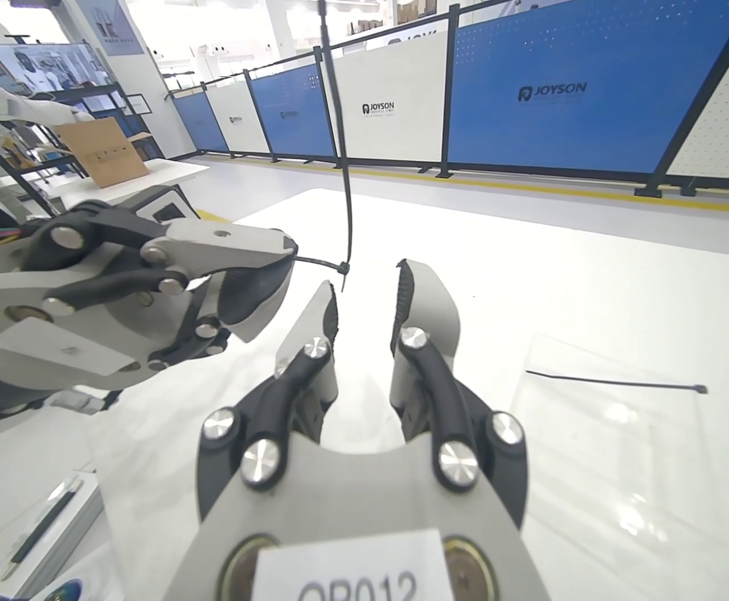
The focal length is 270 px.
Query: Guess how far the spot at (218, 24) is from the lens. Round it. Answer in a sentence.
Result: The spot at (218, 24) is at a depth of 150 in.
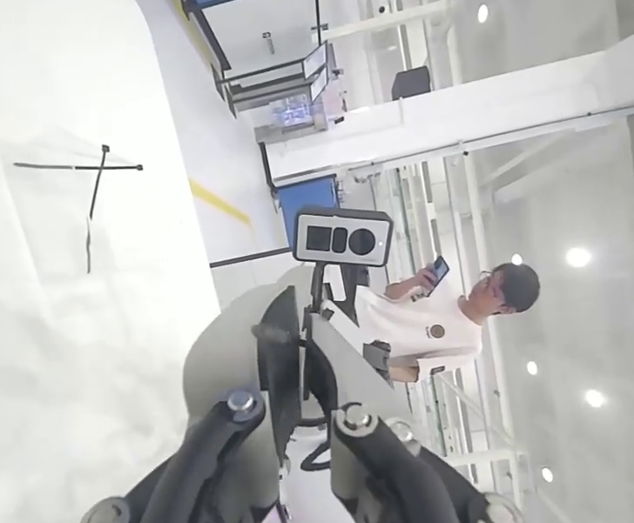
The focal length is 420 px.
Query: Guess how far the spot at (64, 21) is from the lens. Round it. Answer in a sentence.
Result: The spot at (64, 21) is at a depth of 15 in.
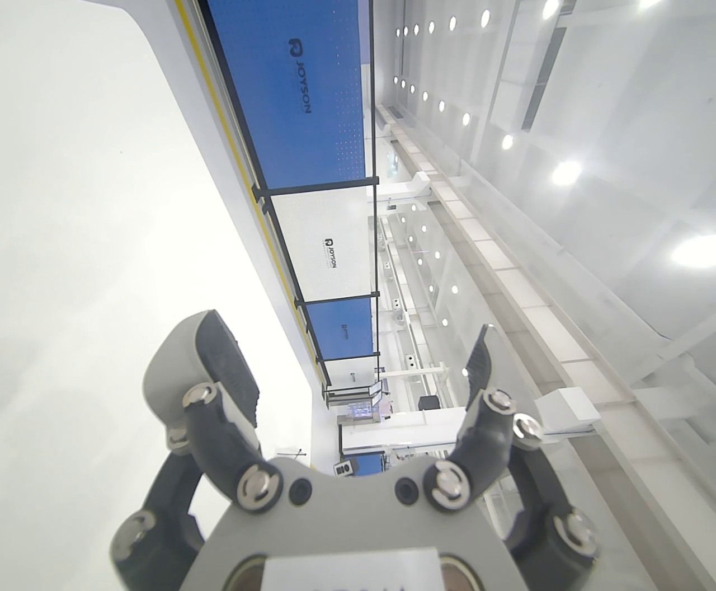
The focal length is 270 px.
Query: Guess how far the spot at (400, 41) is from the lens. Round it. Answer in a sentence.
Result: The spot at (400, 41) is at a depth of 205 in.
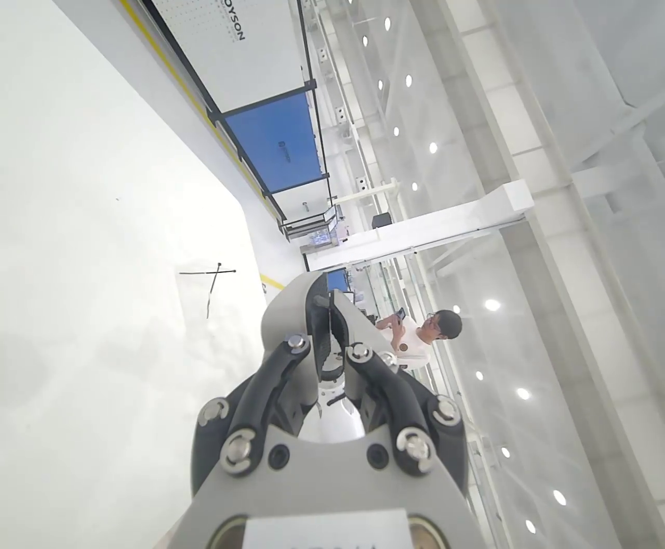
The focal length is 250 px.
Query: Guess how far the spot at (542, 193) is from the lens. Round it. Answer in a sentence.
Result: The spot at (542, 193) is at a depth of 93 in.
